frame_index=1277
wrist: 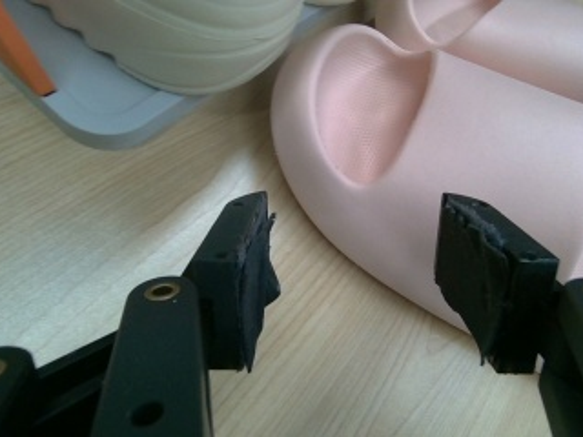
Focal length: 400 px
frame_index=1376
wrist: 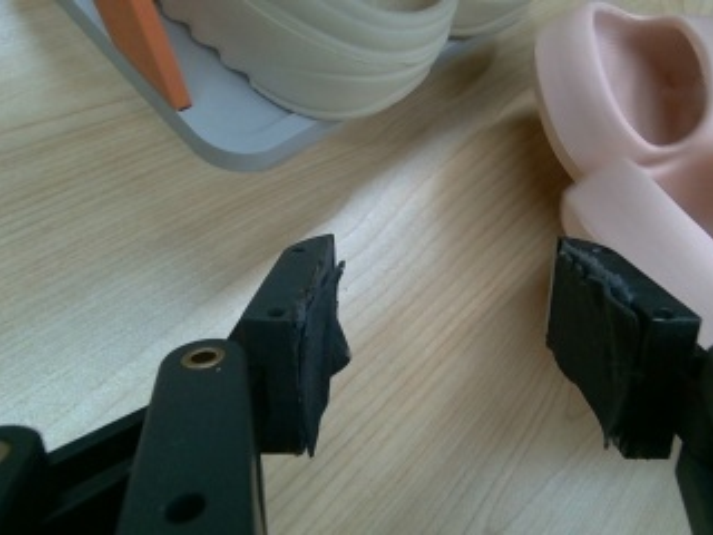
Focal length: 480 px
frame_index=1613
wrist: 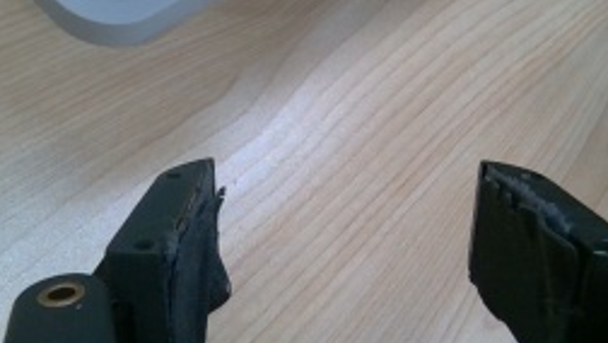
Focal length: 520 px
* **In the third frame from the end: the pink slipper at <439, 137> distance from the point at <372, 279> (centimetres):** 7.3
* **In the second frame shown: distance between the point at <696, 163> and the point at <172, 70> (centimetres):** 19.9
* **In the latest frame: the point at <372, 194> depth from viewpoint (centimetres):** 19.3
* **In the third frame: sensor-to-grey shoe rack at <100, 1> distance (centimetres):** 17.0
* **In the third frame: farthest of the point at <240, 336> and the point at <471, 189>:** point at <471, 189>
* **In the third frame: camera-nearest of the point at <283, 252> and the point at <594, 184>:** point at <283, 252>
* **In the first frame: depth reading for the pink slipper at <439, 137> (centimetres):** 14.6
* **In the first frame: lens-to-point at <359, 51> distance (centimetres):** 18.5
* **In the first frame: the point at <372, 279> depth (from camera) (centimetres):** 18.4
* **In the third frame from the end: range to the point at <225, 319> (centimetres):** 7.7
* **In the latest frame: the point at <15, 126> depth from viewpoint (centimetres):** 15.5
